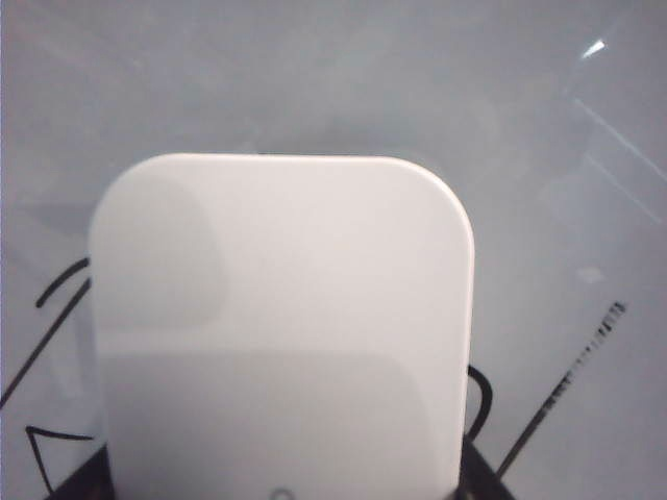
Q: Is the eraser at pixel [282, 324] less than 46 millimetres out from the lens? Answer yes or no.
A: No.
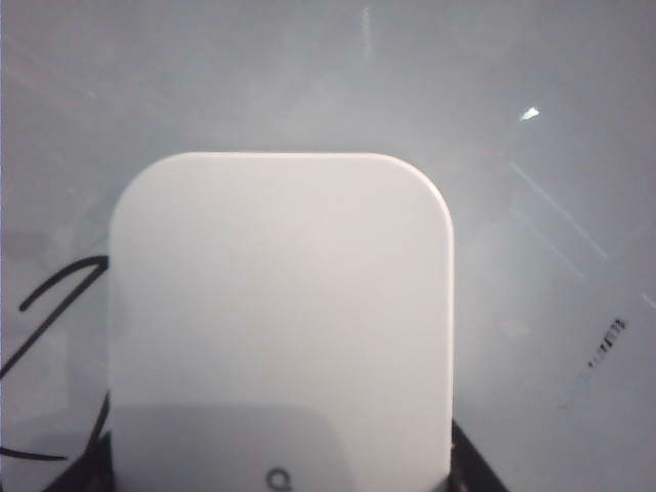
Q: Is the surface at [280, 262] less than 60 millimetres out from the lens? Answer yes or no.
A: No.
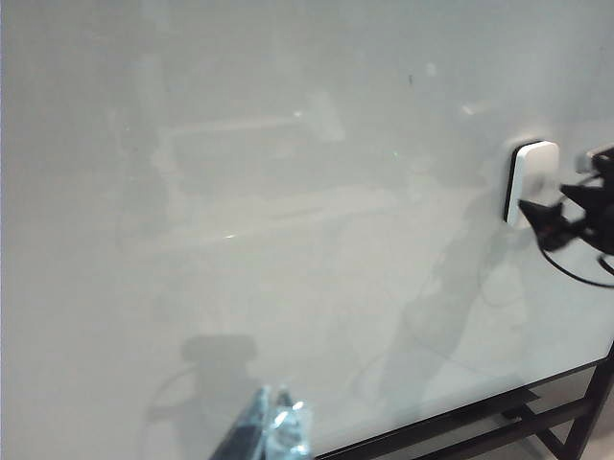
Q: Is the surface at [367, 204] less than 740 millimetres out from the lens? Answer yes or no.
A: Yes.
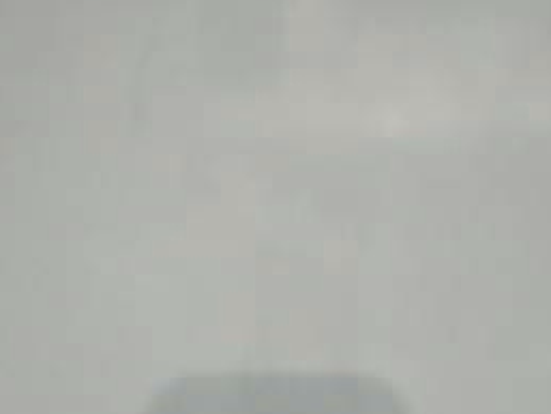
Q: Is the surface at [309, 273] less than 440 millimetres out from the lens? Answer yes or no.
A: Yes.
